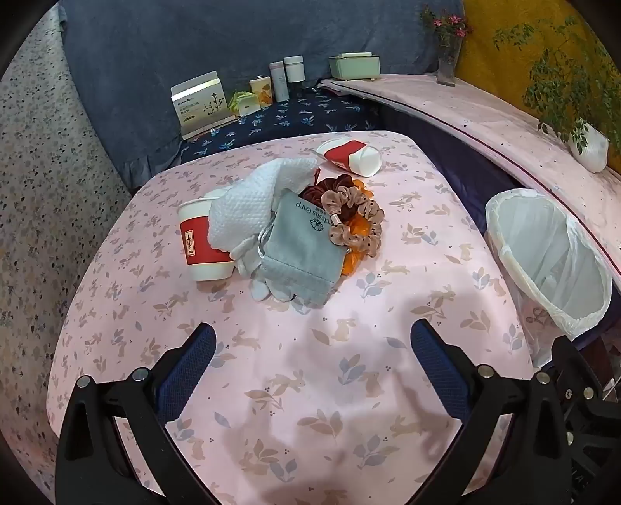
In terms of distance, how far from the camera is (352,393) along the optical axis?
16.5 centimetres

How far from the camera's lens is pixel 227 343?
208 millimetres

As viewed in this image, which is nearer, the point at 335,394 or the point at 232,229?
the point at 335,394

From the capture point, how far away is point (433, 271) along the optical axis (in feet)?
0.747

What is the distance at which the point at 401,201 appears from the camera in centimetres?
30.5

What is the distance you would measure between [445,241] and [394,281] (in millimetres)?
88

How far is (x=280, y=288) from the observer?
223 mm

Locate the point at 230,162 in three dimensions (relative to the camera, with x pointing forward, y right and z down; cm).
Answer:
(45.2, -16.8, -18.5)

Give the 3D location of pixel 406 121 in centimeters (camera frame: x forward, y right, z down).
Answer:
(70.5, 33.4, -46.0)

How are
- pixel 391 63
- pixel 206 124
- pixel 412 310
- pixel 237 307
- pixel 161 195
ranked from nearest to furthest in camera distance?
pixel 412 310, pixel 237 307, pixel 161 195, pixel 206 124, pixel 391 63

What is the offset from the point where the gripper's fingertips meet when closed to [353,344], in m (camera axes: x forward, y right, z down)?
(0.063, 0.037, 0.045)

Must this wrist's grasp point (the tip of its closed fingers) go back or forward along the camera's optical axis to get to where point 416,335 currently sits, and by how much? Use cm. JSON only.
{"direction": "back", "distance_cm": 2.9}

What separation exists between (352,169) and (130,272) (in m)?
0.380

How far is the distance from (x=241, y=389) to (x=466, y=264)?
0.849 ft

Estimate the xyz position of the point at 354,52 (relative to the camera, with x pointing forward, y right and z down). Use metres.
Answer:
(0.801, 0.201, -0.921)

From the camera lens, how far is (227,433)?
149 mm

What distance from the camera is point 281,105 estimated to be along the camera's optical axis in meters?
0.840

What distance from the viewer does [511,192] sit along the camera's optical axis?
269 mm

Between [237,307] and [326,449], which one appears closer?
[326,449]

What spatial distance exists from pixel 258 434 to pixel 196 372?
0.117 meters

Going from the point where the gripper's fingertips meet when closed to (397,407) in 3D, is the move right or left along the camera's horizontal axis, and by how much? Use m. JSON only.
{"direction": "right", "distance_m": 0.068}

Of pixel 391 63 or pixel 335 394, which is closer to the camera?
pixel 335 394

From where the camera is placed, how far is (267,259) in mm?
202

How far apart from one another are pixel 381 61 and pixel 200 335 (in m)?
1.300

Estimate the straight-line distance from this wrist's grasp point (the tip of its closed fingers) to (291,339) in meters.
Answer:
0.087

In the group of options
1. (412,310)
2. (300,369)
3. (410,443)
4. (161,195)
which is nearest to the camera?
(410,443)

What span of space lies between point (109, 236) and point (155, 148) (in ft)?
1.927
